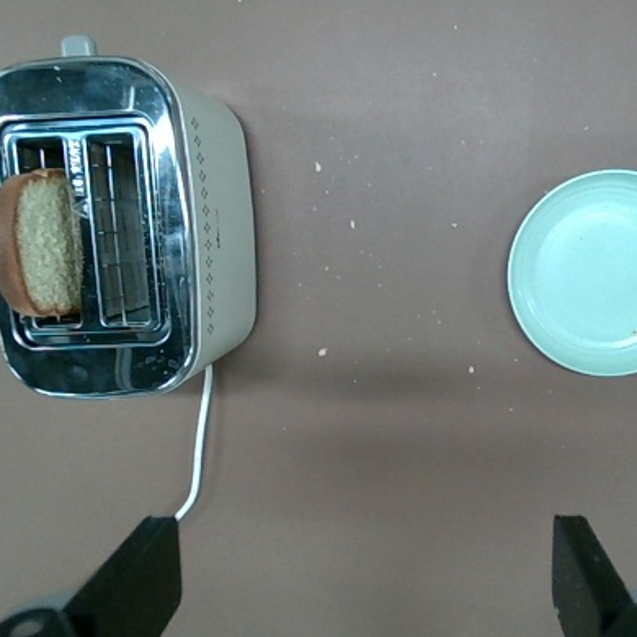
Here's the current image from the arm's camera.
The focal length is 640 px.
Say the move that gets the fingers lined up with the toaster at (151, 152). I need it in centimetres. Round it. Tell me briefly. Answer: 17 cm left and 13 cm up in the tool frame.
Given the gripper's current pointing direction, how far ahead of the fingertips is the toaster (centimetres)? Round it. Tell me briefly. Answer: Roughly 30 cm ahead of the tips.
